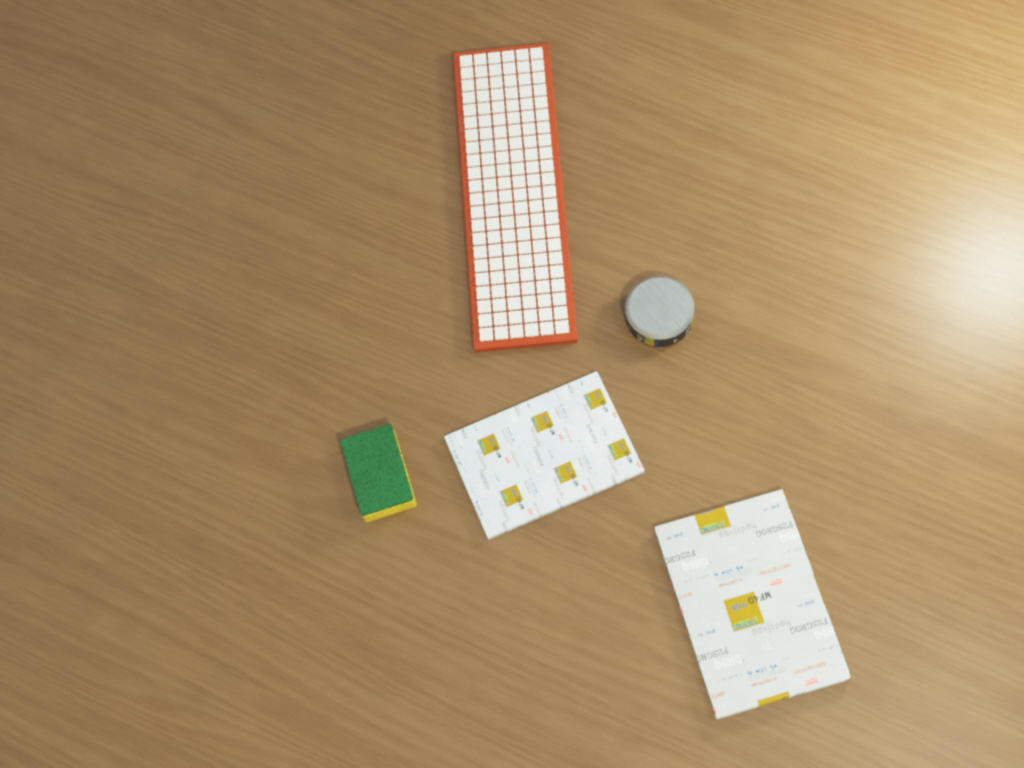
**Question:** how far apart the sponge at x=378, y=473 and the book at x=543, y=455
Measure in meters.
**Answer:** 0.20 metres.

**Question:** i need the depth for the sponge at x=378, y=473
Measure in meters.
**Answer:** 1.82 metres.

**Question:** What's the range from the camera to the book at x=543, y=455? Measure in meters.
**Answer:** 1.84 metres.

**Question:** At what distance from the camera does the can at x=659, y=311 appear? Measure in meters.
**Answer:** 1.86 metres.

